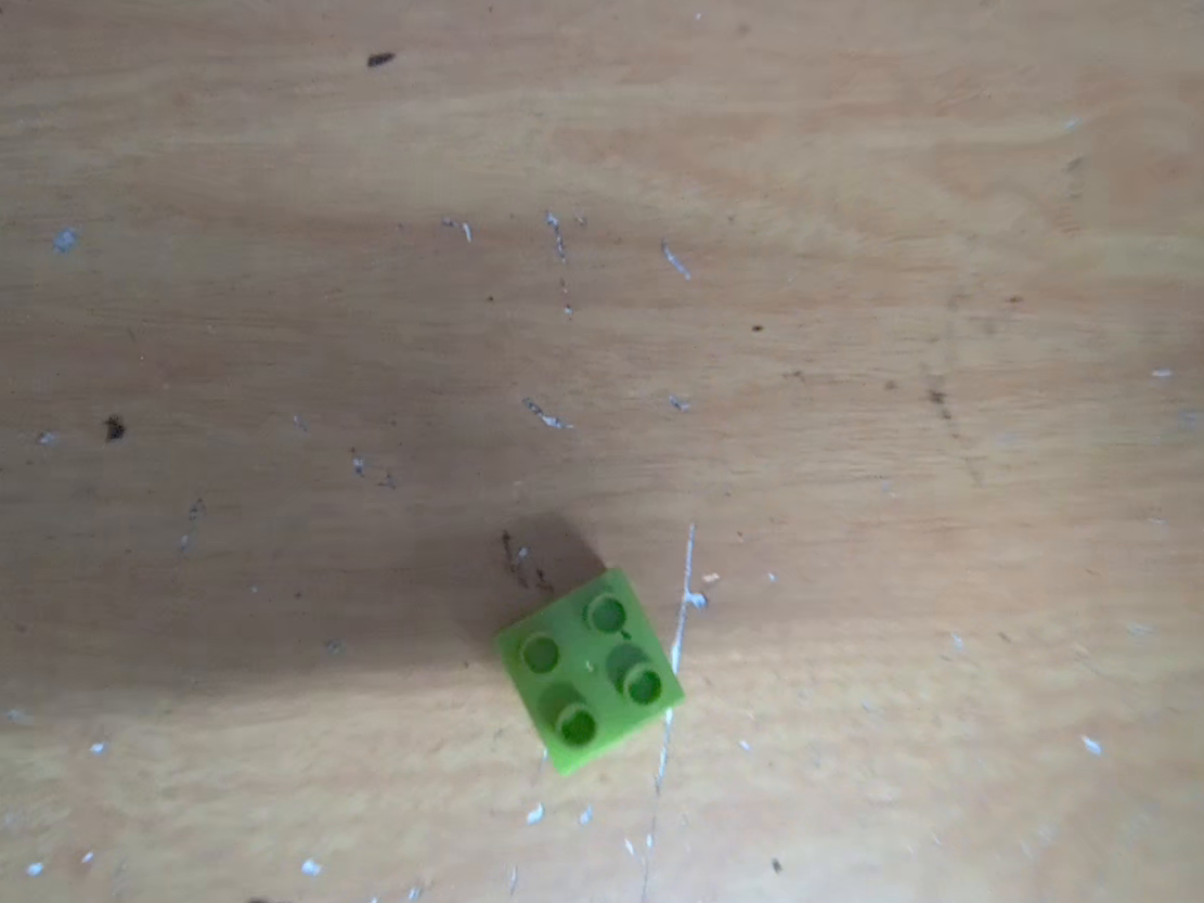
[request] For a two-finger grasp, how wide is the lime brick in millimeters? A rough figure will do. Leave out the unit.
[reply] 31
